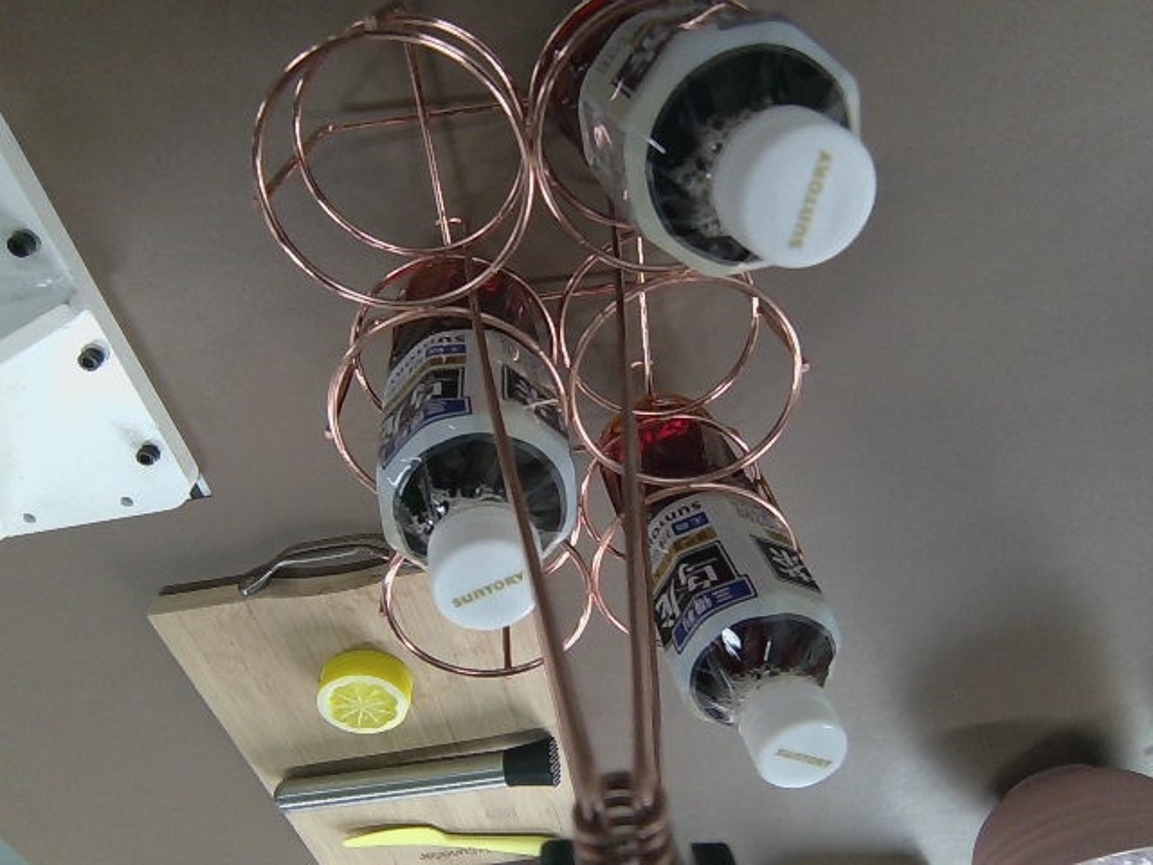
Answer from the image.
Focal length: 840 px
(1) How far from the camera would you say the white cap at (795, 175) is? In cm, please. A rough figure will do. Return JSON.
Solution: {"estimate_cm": 19}
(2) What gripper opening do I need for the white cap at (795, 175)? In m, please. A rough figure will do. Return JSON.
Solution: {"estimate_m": 0.04}
